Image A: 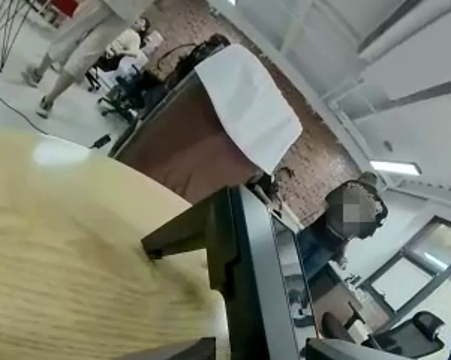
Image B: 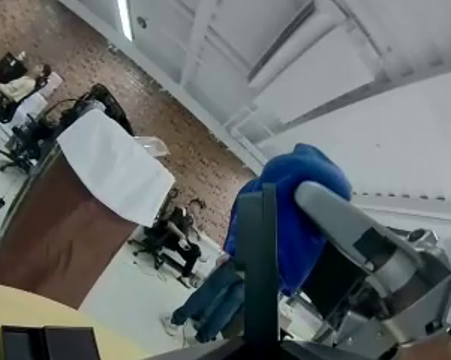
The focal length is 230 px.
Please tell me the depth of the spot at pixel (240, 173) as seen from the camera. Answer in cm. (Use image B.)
475 cm

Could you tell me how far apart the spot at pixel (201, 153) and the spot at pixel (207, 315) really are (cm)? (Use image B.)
316 cm

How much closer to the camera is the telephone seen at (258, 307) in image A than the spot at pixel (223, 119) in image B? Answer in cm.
451 cm

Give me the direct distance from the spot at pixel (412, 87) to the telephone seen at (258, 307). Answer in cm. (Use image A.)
276 cm

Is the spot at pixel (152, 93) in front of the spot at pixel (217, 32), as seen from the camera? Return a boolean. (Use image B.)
False

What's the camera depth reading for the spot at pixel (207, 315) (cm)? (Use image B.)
201 cm

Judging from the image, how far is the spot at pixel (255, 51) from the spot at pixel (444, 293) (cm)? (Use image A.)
506 cm

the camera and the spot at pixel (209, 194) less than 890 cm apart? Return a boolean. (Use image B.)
True

